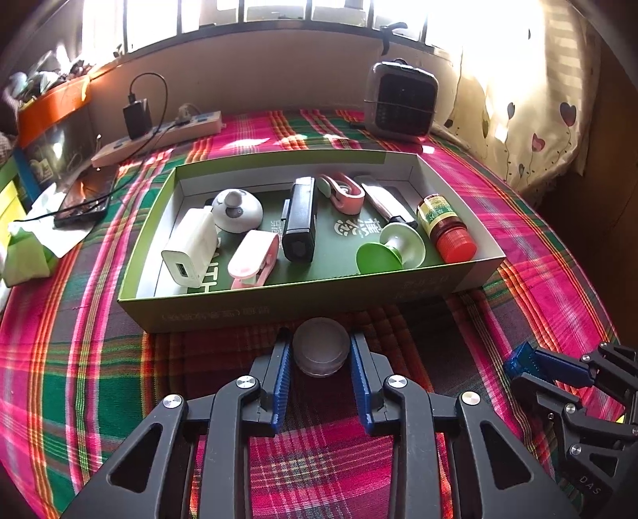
Give me the depth of the black heater @ <401, 102>. Use a full sentence.
Answer: In this image, the depth of the black heater @ <401, 102> is roughly 11.7 in.
So how far away from us is the power strip @ <160, 138> in this picture? Use a full sentence.
Answer: The power strip @ <160, 138> lies at roughly 10.8 in from the camera.
In terms of distance from the camera, does the white charger @ <190, 250> exceed the red-capped bottle @ <447, 228>? Yes or no?
Answer: No
Which is closer to the camera if you compare the point at <236, 116> and the green box @ <279, 308>? Use a full sentence.
Answer: Of the two, the point at <236, 116> and the green box @ <279, 308>, the one nearest the camera is the green box @ <279, 308>.
Camera distance of the point at <439, 322>? Use a full sentence.
Answer: The point at <439, 322> lies at roughly 5.6 in from the camera.
delta depth the point at <206, 131> vs the point at <417, 170>? Use a full sentence.
Answer: Taking the point at <417, 170> as the reference, the point at <206, 131> is farther away by 3.9 in.
Quick one: depth of the point at <242, 416>? Use a full sentence.
Answer: The camera sees the point at <242, 416> at a depth of 2.6 in.
please estimate depth for the point at <412, 270>
Use a full sentence.
Answer: From the look of it, the point at <412, 270> is 4.7 in from the camera.
